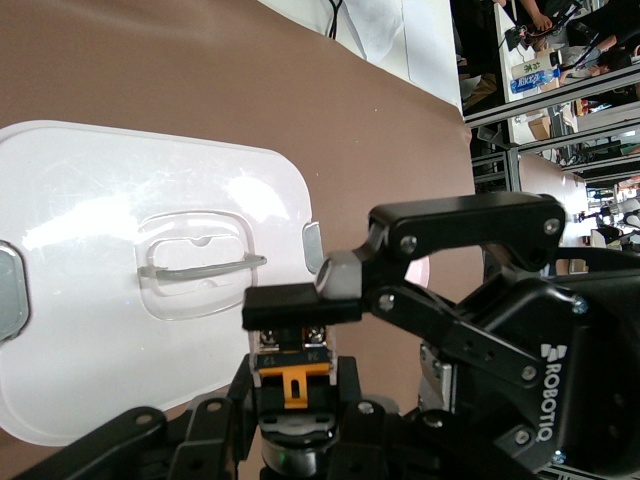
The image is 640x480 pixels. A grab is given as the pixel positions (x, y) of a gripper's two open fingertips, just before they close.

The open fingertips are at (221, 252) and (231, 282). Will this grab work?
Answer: Yes

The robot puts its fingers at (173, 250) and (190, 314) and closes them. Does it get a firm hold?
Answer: No

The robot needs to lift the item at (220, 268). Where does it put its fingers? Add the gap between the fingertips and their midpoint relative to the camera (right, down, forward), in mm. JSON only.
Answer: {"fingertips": [[224, 243], [234, 291]], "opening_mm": 48, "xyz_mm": [-92, 23, 381]}

